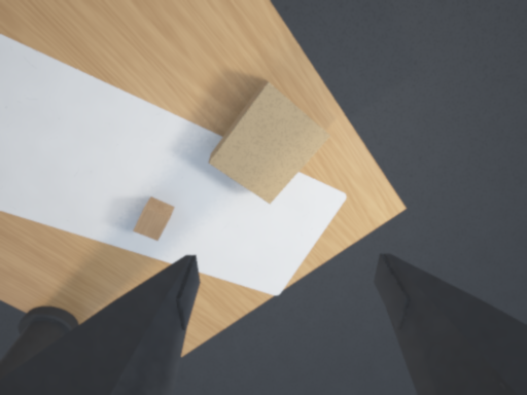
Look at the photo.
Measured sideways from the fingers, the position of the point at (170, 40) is 122 mm to the left.
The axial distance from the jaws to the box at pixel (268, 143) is 234 mm.
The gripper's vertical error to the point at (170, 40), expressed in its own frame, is 110 mm up.
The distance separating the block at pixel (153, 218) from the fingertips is 302 mm.
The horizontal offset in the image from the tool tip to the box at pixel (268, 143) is 7 mm to the left.
